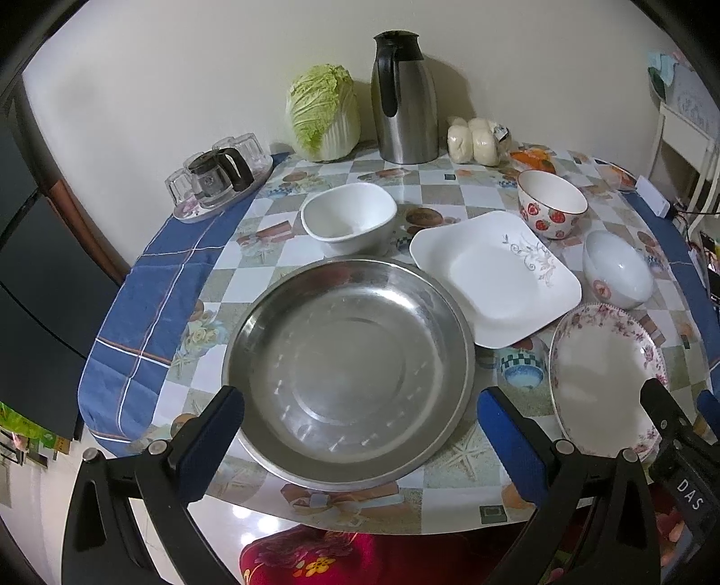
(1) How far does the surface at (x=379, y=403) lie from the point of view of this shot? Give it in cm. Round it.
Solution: about 24 centimeters
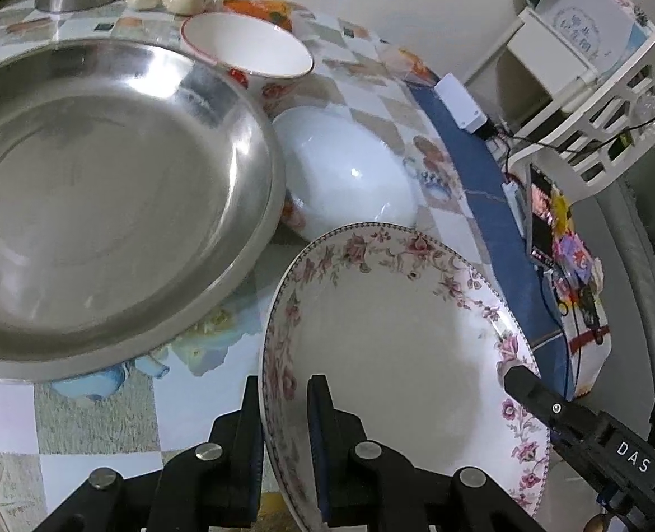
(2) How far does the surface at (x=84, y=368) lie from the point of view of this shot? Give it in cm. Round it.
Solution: about 9 centimeters
